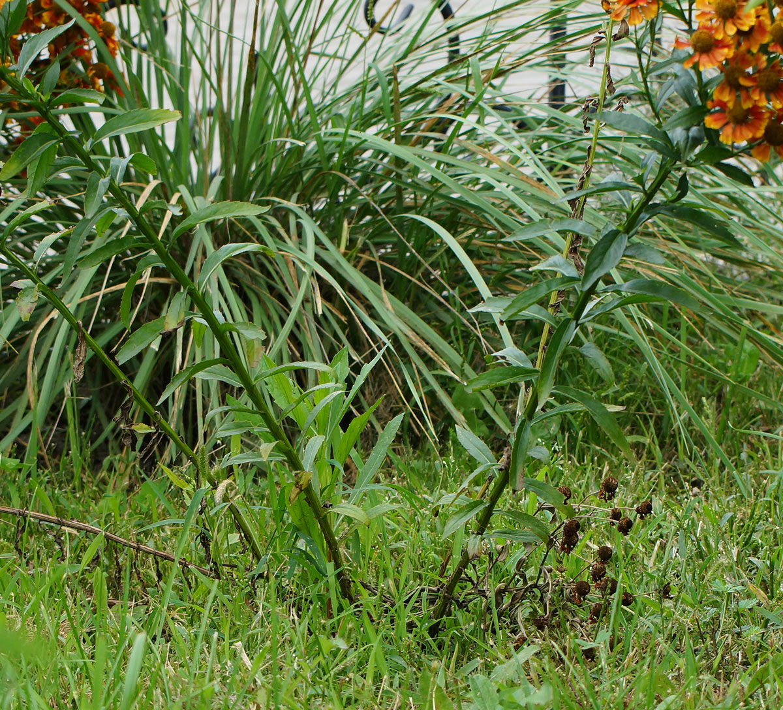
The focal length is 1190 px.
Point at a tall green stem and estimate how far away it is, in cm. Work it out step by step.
Location: (532, 396)
Edges: (433, 635), (607, 25)
Apparent size = sqrt((607 - 433)**2 + (635 - 25)**2) = 634 px
Actual size ~ 51.2 cm
Depth = focal length * actual size / apparent size = 1190 * 51.2 / 634 = 96.1 cm
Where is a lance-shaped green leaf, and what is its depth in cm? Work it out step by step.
Location: (656, 292)
Edges: (603, 286), (701, 304)
Apparent size = sqrt((701 - 603)**2 + (304 - 286)**2) = 100 px
Actual size ~ 7.3 cm
Depth = focal length * actual size / apparent size = 1190 * 7.3 / 100 = 86.9 cm
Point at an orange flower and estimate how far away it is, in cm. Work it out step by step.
Location: (736, 121)
Edges: (705, 117), (766, 126)
Apparent size = sqrt((766 - 705)**2 + (126 - 117)**2) = 62 px
Actual size ~ 4.2 cm
Depth = focal length * actual size / apparent size = 1190 * 4.2 / 62 = 80.6 cm
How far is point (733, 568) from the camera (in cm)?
114.3
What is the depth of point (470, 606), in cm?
109.0
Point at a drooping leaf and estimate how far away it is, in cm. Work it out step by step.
Location: (219, 215)
Edges: (173, 230), (267, 207)
Apparent size = sqrt((267 - 173)**2 + (230 - 207)**2) = 97 px
Actual size ~ 7.6 cm
Depth = focal length * actual size / apparent size = 1190 * 7.6 / 97 = 93.2 cm
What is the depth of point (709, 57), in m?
0.82
